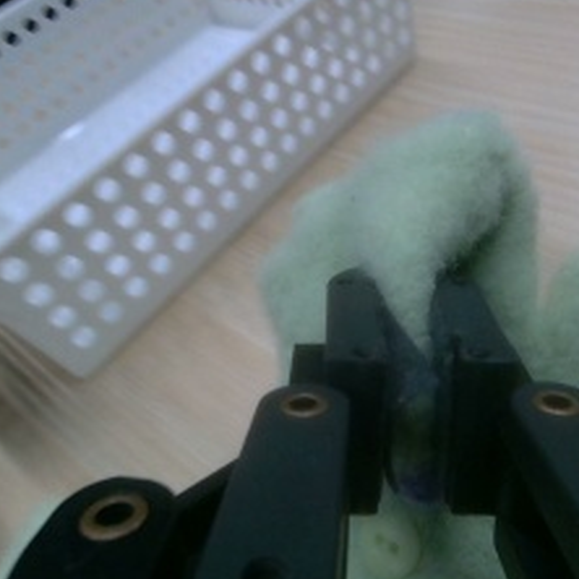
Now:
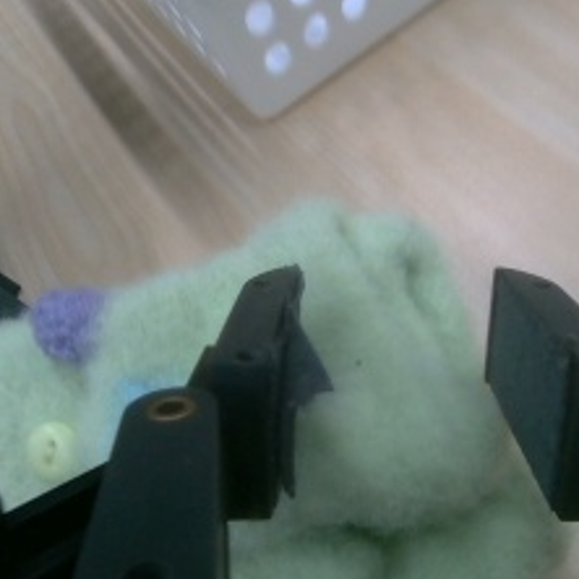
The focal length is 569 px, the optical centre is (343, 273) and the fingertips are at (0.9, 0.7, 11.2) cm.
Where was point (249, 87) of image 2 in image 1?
[67, 358]
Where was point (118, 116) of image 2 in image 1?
out of view
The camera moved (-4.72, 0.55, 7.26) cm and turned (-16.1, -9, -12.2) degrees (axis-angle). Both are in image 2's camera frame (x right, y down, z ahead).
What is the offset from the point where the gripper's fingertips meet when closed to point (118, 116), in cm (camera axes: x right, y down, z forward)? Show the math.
In image 1: out of view, so can't triangulate
Estimated depth ≈ 21.9 cm
Right of the camera = (x - centre x) × depth / focal length = (118 - 343) × 21.9 / 569 = -8.7 cm
Down from the camera = (y - centre y) × depth / focal length = (116 - 273) × 21.9 / 569 = -6.0 cm
From the fingertips = (right, down, depth) - fingertips = (-8.7, -6.0, 21.9) - (0.9, 0.7, 11.2) = (-9.6, -6.7, 10.7) cm
Would closing now pinch that exact spot? no
